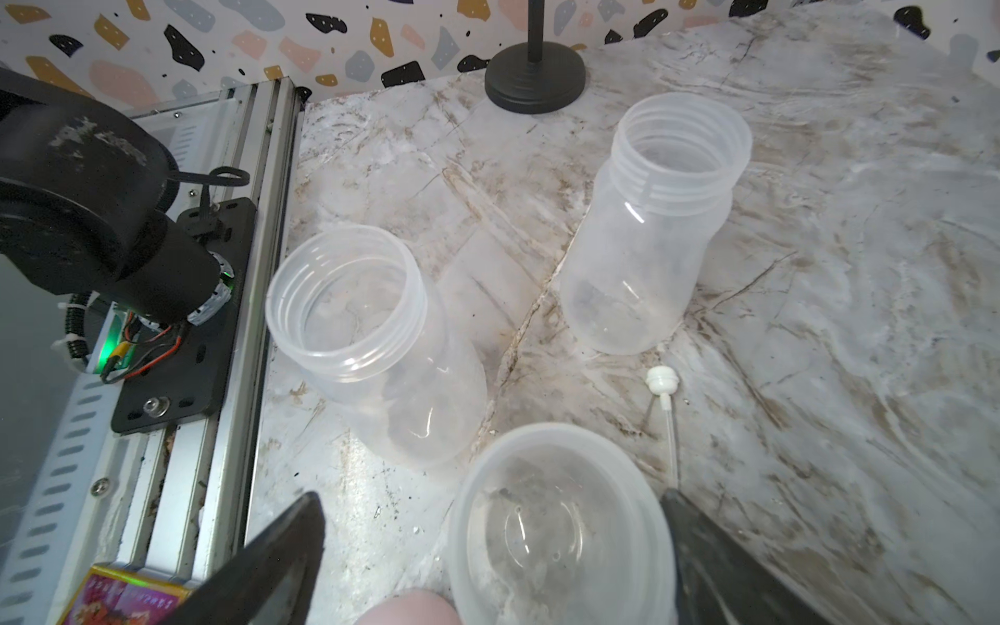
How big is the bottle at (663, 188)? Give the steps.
Real size: about 14.3 cm
Opposite edges: (596, 349), (703, 97)
Size in the image = sqrt((703 - 596)^2 + (349 - 97)^2) = 274 px
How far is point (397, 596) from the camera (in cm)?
19.0
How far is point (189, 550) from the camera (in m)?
0.209
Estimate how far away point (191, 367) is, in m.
0.254
